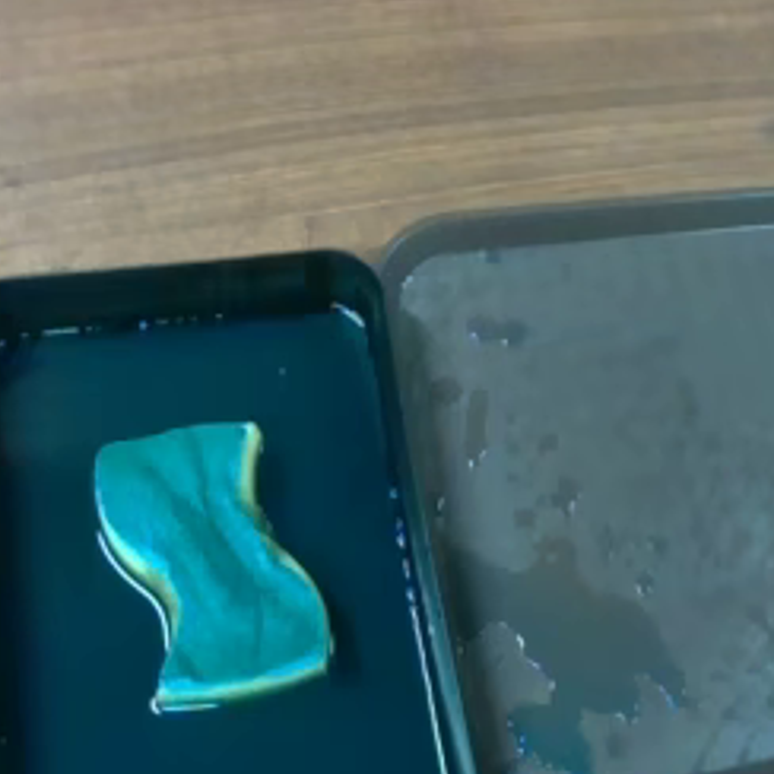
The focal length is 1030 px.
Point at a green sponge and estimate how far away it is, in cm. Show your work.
Pixel: (195, 550)
Edges: (170, 432), (250, 693)
Apparent size = sqrt((250 - 170)**2 + (693 - 432)**2) = 273 px
Actual size ~ 11.5 cm
Depth = focal length * actual size / apparent size = 1030 * 11.5 / 273 = 43.4 cm
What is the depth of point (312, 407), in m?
0.470
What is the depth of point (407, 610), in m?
0.442
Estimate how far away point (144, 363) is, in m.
0.468
